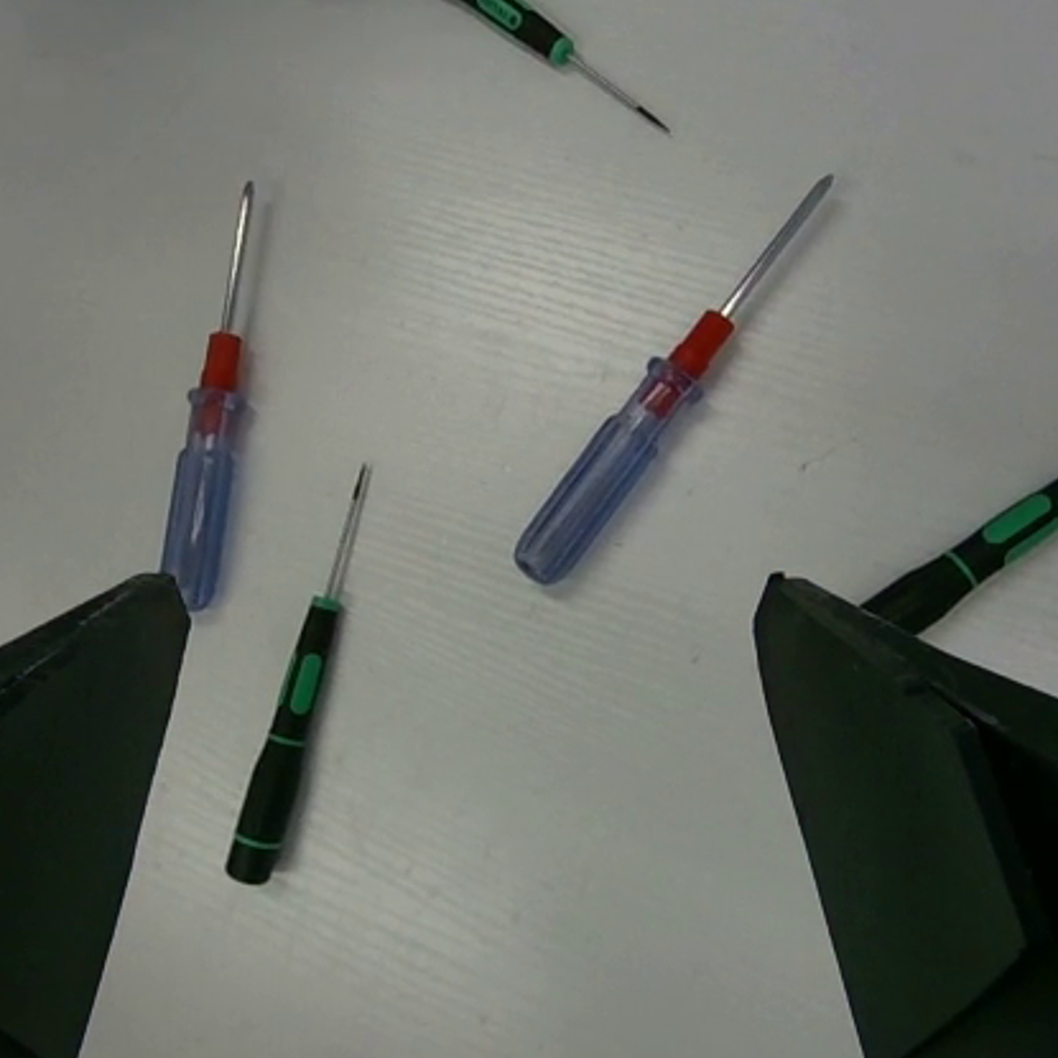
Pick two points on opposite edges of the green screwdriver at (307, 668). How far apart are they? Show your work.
True size ~ 14.7 cm
Endpoints: (246, 884), (366, 465)
Size in pixels = sqrt((366 - 246)**2 + (884 - 465)**2) = 436 px
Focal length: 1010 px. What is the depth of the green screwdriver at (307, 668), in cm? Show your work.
Distance = focal length * true size / size in pixels = 1010 * 14.7 / 436 = 34.1 cm
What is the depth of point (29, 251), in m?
0.43
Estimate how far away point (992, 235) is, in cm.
30.5
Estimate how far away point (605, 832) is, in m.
0.31
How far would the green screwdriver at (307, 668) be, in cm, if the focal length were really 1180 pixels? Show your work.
Distance = focal length * true size / size in pixels = 1180 * 14.7 / 436 = 39.8 cm
